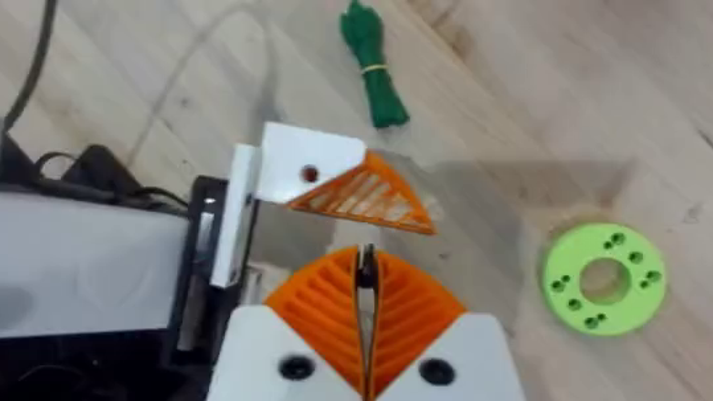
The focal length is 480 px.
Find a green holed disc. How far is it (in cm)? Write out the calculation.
Pixel: (603, 315)
Endpoints: (603, 224), (603, 335)
Size in pixels = 335 − 224 = 111 px
True size ≈ 8.9 cm
Depth = focal length × true size / size in pixels = 480 × 8.9 / 111 = 38.5 cm
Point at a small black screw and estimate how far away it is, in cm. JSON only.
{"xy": [435, 369], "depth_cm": 11.8}
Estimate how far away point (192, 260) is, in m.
0.240
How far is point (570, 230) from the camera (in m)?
0.378
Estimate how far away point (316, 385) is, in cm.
11.0
